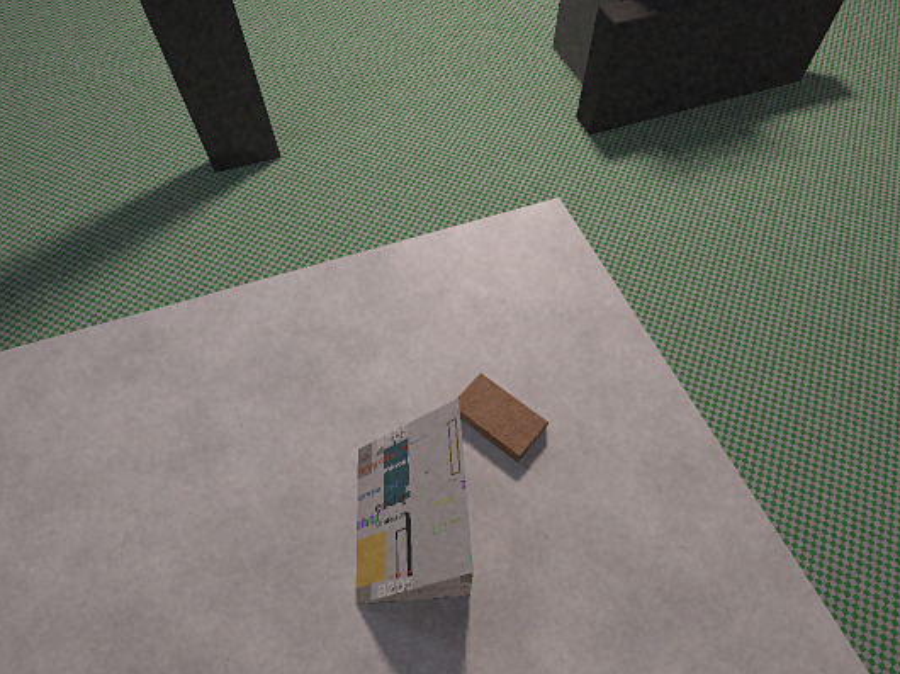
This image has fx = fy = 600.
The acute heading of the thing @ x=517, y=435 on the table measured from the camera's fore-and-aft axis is 49°.
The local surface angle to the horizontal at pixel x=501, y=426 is 0°.
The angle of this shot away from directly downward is 33°.
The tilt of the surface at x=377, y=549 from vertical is 45°.
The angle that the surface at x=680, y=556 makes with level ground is 0°.
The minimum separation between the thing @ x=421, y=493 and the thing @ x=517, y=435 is 20 millimetres.
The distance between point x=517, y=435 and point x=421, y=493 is 117 millimetres.
